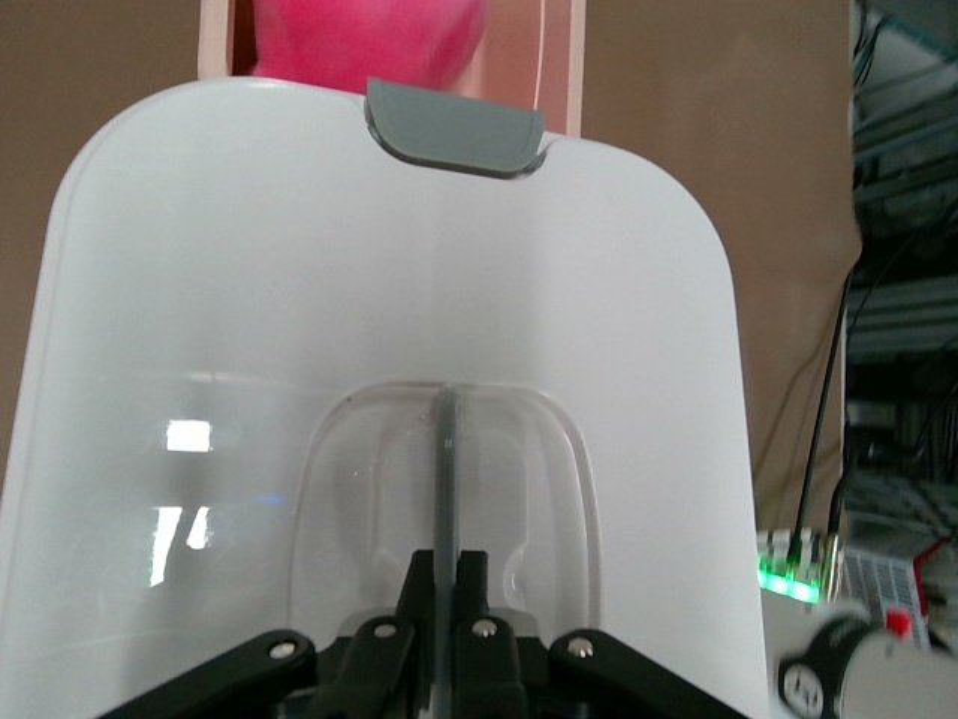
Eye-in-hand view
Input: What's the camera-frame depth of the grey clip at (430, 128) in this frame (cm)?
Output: 20.9 cm
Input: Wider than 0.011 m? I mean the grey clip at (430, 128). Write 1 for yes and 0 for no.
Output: 1
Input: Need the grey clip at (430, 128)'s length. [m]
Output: 0.064 m
